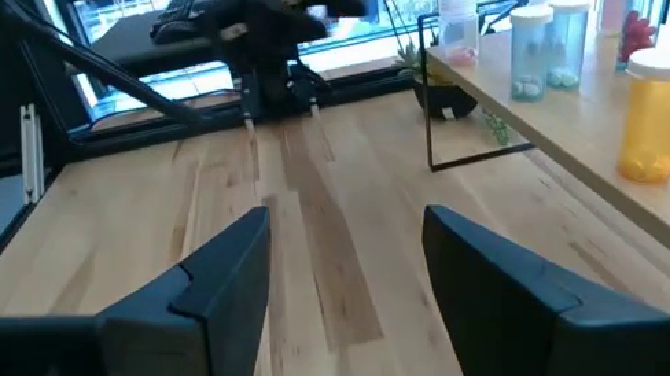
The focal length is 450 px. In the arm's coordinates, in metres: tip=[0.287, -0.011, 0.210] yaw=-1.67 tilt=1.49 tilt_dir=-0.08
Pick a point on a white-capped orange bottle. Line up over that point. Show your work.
White-capped orange bottle: at (665, 70)
Going straight down, the gripper lands: below the image
Offset right in the image ≈ 0.140 m
Offset up in the image ≈ 0.095 m
Image right, in the arm's axes = (cos(yaw), sin(yaw)) = (cos(-1.67), sin(-1.67)) = (-0.099, -0.995)
Image up, in the arm's axes = (-sin(yaw), cos(yaw)) = (0.995, -0.099)
Move = offset right × image right + offset up × image up = 0.140 × (-0.099, -0.995) + 0.095 × (0.995, -0.099) = (0.081, -0.149) m
New position = tip + move = (0.287, -0.011) + (0.081, -0.149) = (0.368, -0.160) m
Length of the move = √(0.081² + (-0.149)²) = 0.170 m
Already lined up (within 0.02 m)? 0.170 ≥ 0.02, so no
